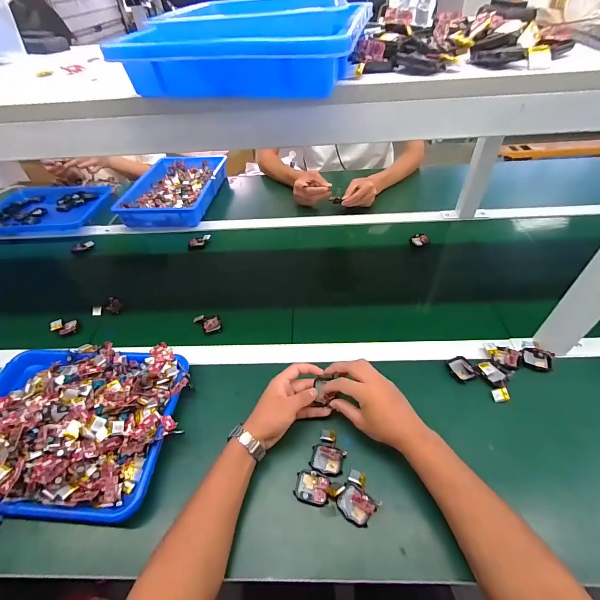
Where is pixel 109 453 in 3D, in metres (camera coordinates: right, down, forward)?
(-0.265, 0.213, 0.448)

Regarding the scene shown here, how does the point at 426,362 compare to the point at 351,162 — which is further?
the point at 351,162

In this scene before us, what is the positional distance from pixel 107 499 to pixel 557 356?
2.384 feet

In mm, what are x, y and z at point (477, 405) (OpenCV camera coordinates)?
(280, 166, 509)

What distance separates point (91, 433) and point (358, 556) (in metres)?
0.387

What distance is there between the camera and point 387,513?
414mm

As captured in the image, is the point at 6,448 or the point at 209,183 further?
the point at 209,183

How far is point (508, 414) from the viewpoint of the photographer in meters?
0.493

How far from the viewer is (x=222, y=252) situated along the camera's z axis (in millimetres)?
816

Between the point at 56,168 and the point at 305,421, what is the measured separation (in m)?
1.072

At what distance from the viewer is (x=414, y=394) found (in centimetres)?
54.7

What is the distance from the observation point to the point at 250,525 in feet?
1.365

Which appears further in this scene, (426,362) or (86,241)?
(86,241)

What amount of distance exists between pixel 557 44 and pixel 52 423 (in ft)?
2.482

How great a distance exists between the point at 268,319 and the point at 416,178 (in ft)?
2.396

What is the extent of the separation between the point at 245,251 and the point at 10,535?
25.32 inches

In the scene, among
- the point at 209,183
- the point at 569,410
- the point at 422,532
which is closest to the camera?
the point at 422,532

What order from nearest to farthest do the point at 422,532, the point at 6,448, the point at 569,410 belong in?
1. the point at 422,532
2. the point at 6,448
3. the point at 569,410

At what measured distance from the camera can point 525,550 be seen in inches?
13.43

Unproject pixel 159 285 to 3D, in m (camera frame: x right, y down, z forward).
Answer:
(-0.319, -0.033, 0.731)

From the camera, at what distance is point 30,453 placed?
1.418 ft

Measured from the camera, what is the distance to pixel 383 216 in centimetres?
88.9

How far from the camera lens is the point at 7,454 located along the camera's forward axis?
441mm
